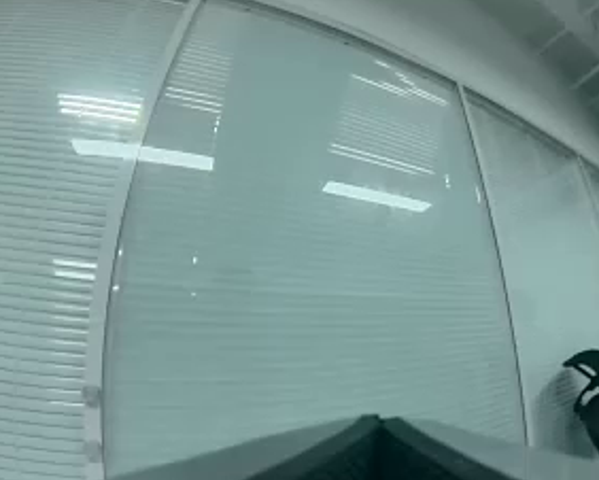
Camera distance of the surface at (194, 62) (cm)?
81.4 cm.
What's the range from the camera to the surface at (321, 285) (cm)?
70.5 cm.
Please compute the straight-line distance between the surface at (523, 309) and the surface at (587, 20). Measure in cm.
221.0 cm.
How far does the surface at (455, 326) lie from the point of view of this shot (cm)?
76.5 cm.
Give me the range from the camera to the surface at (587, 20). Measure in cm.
139.0 cm.
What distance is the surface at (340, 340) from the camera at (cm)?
67.1 cm.
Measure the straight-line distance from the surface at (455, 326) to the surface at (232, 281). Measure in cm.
57.6 cm.
